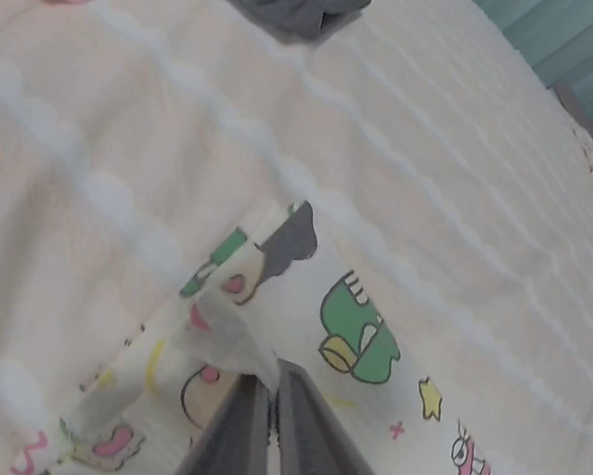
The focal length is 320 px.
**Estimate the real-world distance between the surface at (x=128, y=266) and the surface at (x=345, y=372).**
About 0.096 m

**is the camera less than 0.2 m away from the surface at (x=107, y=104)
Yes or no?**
Yes

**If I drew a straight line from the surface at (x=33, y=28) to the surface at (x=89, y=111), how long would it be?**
About 0.069 m

